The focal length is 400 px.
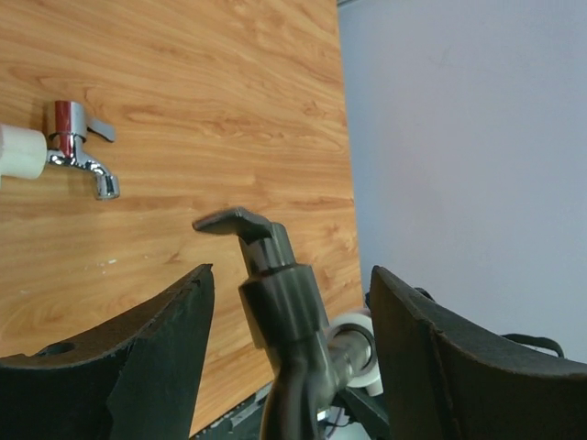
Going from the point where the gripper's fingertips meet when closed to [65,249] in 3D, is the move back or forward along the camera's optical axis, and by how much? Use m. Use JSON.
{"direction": "forward", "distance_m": 0.194}

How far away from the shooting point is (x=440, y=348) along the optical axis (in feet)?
0.263

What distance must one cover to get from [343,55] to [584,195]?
57.1cm

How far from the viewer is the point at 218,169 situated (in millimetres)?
513

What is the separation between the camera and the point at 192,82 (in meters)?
0.483

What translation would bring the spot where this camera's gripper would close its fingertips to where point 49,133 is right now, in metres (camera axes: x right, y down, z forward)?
(-0.198, -0.089, 0.172)

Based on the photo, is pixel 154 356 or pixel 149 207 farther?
pixel 149 207

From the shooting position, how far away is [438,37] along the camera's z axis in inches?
31.83

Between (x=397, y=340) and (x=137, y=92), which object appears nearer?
(x=397, y=340)

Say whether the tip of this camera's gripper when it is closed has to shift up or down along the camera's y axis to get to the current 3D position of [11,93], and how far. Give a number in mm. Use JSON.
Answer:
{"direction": "up", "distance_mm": 120}

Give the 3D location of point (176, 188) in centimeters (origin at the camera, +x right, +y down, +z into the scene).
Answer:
(-13.4, -3.6, 45.3)

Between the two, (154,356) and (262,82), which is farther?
(262,82)

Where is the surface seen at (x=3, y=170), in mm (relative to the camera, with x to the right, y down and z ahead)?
(-209, -35, 283)

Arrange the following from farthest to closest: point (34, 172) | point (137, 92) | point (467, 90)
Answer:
point (467, 90), point (137, 92), point (34, 172)

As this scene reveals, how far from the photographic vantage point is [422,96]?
0.832 metres

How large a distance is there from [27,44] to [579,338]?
907 millimetres

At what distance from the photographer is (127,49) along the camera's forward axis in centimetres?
41.0

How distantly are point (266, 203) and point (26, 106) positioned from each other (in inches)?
13.16

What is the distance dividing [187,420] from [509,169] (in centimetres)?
79.3

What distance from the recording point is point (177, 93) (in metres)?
0.463

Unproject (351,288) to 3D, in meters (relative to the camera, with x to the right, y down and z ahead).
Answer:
(0.121, 0.143, 0.827)

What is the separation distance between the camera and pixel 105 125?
0.372m

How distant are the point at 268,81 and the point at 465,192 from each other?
45.4 centimetres

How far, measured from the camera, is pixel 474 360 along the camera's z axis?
0.068m

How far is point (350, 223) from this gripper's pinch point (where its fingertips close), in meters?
0.705

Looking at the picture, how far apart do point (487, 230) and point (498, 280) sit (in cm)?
10.1

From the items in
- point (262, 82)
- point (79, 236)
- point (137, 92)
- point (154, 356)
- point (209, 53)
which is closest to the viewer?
point (154, 356)
